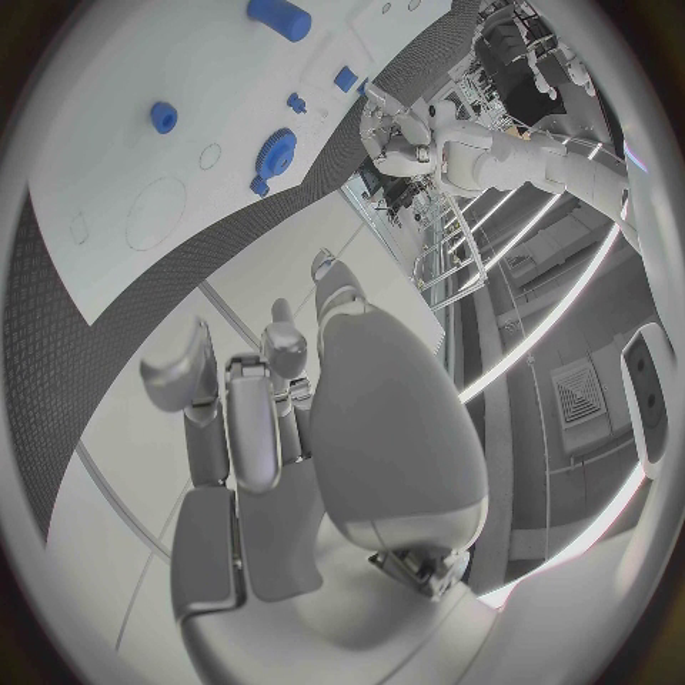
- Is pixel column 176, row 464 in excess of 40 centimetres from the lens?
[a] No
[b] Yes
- b
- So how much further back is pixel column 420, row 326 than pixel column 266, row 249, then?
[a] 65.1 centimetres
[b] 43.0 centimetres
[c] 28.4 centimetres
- b
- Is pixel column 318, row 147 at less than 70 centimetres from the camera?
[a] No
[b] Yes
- b
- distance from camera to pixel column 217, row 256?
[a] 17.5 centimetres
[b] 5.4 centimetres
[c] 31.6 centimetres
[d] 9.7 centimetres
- c
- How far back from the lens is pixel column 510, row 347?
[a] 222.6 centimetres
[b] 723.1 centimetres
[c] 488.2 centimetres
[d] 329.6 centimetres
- a
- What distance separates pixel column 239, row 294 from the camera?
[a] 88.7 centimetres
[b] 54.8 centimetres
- a
